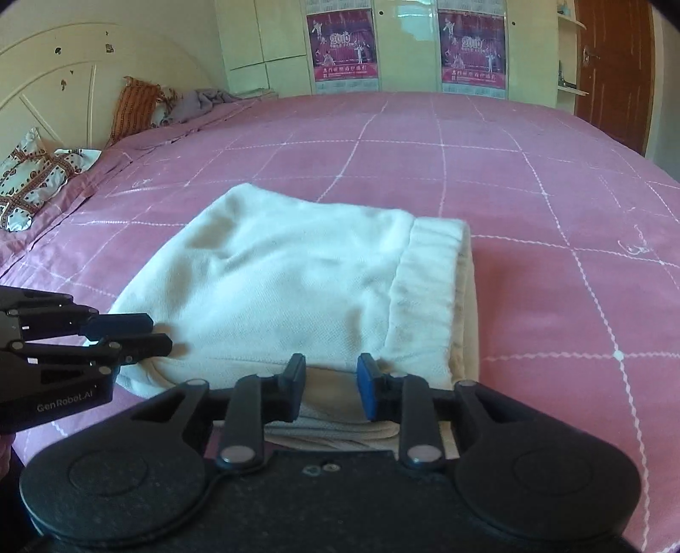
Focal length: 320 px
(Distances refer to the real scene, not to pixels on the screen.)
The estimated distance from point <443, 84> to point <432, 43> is 0.9 feet.
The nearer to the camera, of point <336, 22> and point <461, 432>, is point <461, 432>.
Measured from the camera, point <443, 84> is 5.1 feet away.
